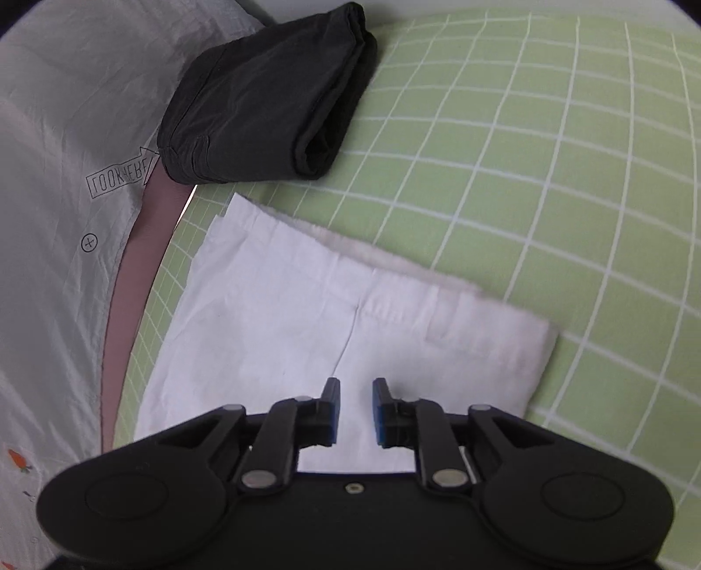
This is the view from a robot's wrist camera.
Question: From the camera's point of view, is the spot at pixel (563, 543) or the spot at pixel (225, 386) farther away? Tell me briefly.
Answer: The spot at pixel (225, 386) is farther.

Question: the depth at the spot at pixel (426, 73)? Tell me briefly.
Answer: 224 millimetres from the camera.

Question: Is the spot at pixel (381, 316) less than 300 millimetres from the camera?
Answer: Yes.

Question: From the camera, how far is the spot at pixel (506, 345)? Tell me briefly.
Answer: It's roughly 140 millimetres from the lens.

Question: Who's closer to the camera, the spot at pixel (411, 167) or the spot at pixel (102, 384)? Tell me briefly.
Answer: Closer: the spot at pixel (411, 167)

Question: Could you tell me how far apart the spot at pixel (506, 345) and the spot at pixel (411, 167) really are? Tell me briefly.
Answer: ~135 millimetres

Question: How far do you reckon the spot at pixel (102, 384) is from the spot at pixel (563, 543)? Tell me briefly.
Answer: Close to 608 millimetres.

